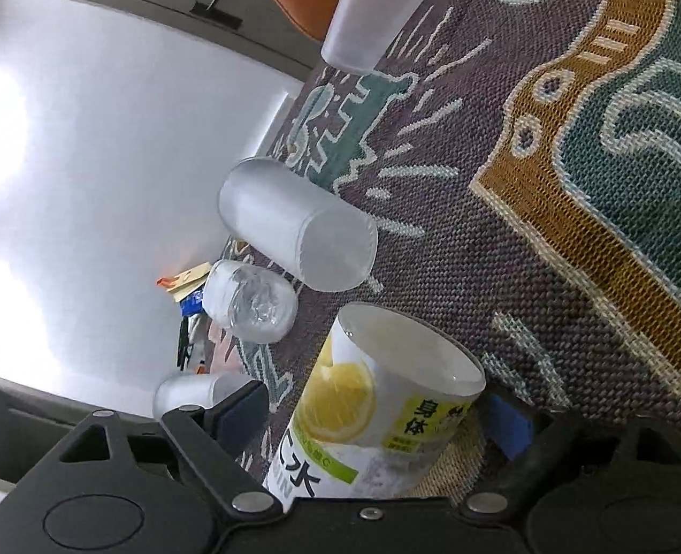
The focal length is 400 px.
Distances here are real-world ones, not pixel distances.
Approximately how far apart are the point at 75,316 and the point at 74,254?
450 millimetres

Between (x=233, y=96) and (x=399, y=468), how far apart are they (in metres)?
1.767

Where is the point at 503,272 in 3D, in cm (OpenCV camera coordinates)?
(6.6, -0.2, 15.4)

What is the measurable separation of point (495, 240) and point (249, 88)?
1.694 metres

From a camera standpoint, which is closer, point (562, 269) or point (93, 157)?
point (562, 269)

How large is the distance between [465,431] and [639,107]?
144 millimetres

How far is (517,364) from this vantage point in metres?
0.137

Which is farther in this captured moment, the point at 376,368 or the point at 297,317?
the point at 297,317

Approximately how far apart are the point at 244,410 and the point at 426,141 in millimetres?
189

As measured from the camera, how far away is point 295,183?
0.275 m

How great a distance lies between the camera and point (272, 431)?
0.310m

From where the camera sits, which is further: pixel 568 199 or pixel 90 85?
pixel 90 85

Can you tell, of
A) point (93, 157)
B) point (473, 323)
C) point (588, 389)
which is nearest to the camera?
point (588, 389)

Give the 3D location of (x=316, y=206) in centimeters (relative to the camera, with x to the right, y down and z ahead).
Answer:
(-1.4, -4.0, 22.9)

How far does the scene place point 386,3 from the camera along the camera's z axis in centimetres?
28.7

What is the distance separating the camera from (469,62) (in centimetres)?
21.7

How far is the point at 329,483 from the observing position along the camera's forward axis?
0.390ft

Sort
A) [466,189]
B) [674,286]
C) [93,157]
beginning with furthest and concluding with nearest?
1. [93,157]
2. [466,189]
3. [674,286]

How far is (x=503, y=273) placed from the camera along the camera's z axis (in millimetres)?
154

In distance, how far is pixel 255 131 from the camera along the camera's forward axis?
170.8 centimetres

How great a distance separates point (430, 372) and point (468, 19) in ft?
0.799

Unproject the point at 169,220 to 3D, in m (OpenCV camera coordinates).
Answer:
(-0.861, -0.286, 1.869)

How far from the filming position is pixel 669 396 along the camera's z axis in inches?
3.29
